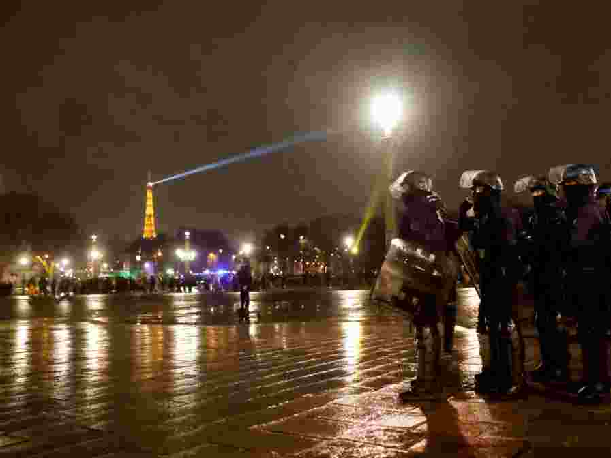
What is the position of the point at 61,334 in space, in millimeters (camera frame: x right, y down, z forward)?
(-5216, 2270, 13820)

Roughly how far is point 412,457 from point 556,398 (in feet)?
7.29

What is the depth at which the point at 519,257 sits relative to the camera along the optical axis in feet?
18.8

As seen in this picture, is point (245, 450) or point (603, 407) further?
point (603, 407)

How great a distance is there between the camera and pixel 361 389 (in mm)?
6215

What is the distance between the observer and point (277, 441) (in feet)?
14.2

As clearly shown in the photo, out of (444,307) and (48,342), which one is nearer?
(444,307)

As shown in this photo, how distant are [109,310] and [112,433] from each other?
71.7 ft

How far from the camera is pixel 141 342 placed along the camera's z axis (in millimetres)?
11674

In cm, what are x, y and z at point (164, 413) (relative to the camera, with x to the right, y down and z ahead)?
(-118, 154, 538)

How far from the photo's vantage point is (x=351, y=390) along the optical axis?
20.2ft

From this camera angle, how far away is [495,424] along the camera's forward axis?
462 centimetres

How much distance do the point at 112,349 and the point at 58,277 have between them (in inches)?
2868

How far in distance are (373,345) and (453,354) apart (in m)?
1.71

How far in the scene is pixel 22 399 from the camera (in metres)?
6.21

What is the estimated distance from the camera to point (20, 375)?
25.4 feet

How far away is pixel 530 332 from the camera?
11.2 meters

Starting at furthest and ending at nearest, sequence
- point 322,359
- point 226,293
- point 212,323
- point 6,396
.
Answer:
point 226,293, point 212,323, point 322,359, point 6,396

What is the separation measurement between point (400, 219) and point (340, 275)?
72422mm

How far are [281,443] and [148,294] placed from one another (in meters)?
47.1

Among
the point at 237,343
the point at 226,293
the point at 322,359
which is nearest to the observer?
the point at 322,359

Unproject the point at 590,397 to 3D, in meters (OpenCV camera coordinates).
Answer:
(2.30, 1.36, 5.15)

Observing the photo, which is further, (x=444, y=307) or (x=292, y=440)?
(x=444, y=307)
